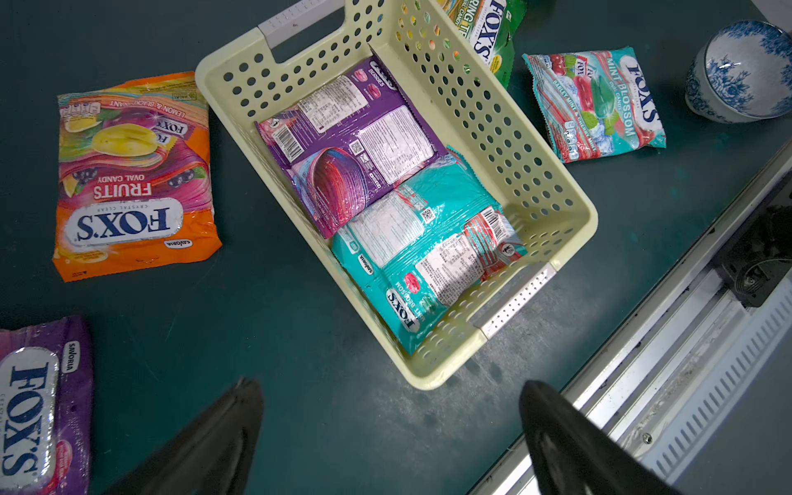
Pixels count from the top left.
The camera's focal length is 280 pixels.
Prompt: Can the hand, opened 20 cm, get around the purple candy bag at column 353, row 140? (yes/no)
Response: yes

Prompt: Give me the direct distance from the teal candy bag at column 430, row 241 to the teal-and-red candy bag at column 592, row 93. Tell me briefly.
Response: I get 26.6 cm.

